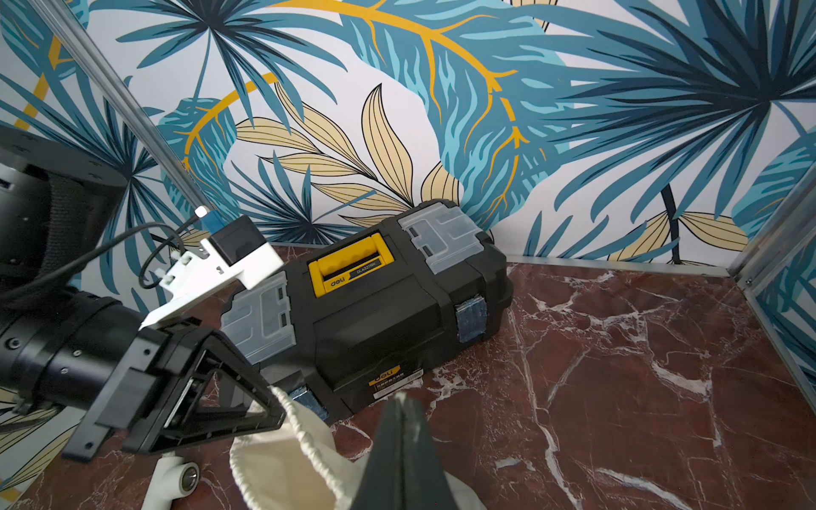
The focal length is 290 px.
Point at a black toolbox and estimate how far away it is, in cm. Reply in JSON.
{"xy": [375, 309], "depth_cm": 36.8}
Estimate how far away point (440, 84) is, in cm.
45.7
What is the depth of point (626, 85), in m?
0.398
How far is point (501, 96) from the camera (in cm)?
44.7
